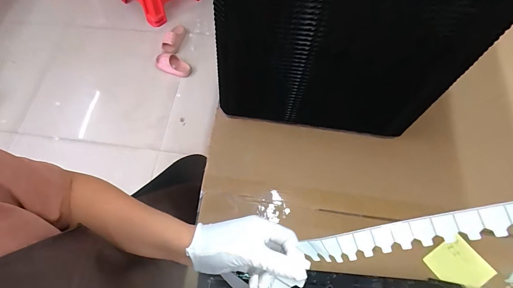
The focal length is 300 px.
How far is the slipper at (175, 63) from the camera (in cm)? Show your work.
Opposite edges: (156, 58), (191, 71)
True size across the view ≈ 20.1 cm
Size in the image = √((191 − 156)² + (71 − 58)²) = 37 px
Depth = focal length × true size ÷ size in the image = 300 × 20.1 ÷ 37 = 163.0 cm
